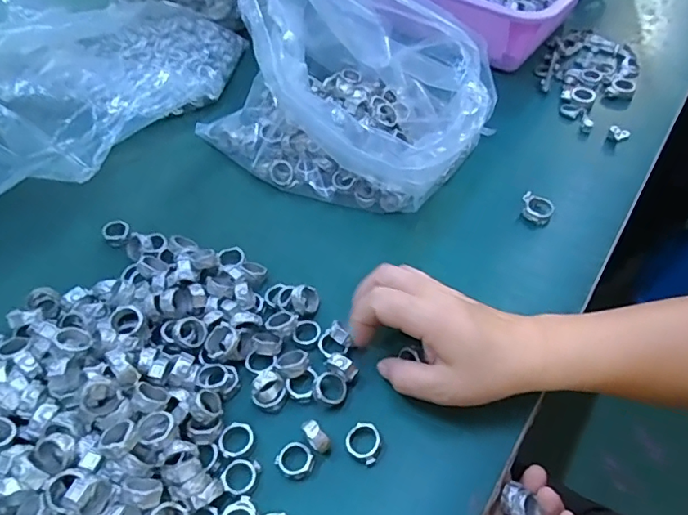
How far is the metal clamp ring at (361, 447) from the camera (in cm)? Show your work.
Edge pixels: (366, 422), (366, 466)
Physical size ≈ 2.8 cm
Apparent size = 466 - 422 = 44 px
Focal length ≈ 520 px
Distance from the camera = focal length × physical size / apparent size = 520 × 2.8 / 44 = 33.1 cm
